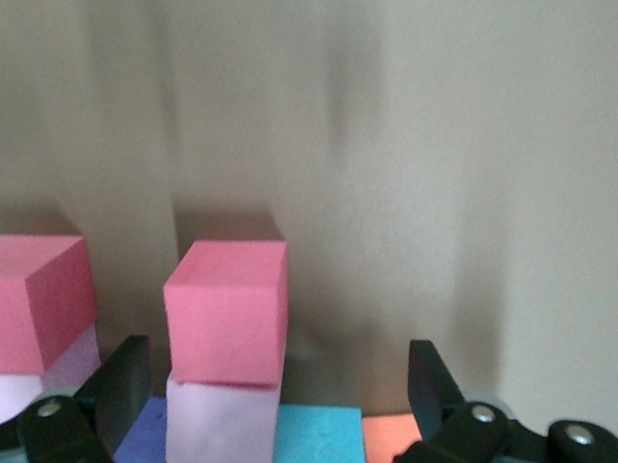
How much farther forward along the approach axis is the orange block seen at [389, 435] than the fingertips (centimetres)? approx. 12.9 cm
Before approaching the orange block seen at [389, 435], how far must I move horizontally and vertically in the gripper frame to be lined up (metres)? right: 0.066 m and down: 0.116 m
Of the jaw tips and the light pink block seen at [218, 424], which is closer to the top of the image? the jaw tips
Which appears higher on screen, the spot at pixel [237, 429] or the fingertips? the fingertips
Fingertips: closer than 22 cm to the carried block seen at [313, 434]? yep
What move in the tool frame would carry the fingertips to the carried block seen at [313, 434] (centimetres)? right: 1.3 cm, down: 10.4 cm and forward: 11.3 cm
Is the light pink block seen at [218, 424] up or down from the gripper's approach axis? down
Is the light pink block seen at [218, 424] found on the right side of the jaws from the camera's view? nope
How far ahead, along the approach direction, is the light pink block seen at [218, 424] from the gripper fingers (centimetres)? approx. 7.3 cm
